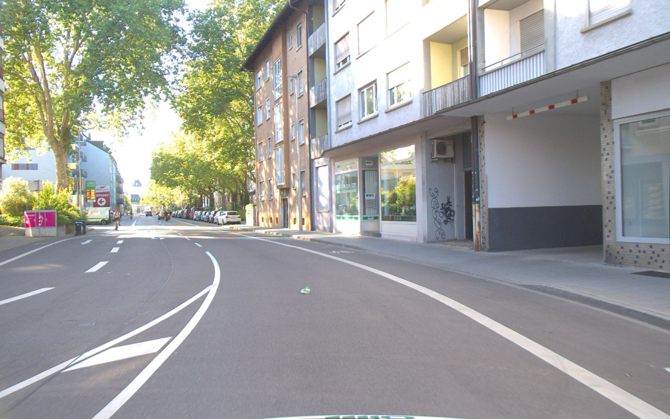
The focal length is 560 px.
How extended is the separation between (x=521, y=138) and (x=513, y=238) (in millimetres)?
2814

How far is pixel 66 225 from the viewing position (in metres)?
42.0

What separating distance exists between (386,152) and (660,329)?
1659cm

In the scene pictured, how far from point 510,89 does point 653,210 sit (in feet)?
13.2

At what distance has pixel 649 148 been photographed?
12.0 m

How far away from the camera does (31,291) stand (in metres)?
10.5

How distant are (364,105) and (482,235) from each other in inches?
428

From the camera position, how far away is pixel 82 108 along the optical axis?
43.6 meters

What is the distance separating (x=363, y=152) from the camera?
25.0m

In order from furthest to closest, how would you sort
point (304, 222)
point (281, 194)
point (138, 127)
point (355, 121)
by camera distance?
point (138, 127), point (281, 194), point (304, 222), point (355, 121)

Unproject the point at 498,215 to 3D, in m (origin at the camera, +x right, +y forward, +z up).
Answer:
(4.56, 16.29, -0.26)

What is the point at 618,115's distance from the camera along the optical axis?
11.7m

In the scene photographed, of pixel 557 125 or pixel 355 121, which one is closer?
pixel 557 125

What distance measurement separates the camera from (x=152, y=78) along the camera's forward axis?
4794 centimetres

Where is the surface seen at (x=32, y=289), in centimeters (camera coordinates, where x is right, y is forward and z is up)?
(-589, 1076, -152)

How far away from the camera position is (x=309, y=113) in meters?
32.2

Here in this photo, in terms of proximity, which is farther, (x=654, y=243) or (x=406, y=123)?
(x=406, y=123)

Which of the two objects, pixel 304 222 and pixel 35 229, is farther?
pixel 35 229

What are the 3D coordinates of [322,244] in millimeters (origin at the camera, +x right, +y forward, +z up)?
(-684, 21104, -1363)

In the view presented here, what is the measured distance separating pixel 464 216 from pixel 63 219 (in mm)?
32616

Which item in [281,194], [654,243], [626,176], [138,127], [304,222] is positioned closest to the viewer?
[654,243]

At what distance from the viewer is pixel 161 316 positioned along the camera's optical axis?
7708 millimetres

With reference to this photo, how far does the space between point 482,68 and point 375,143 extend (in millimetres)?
7846
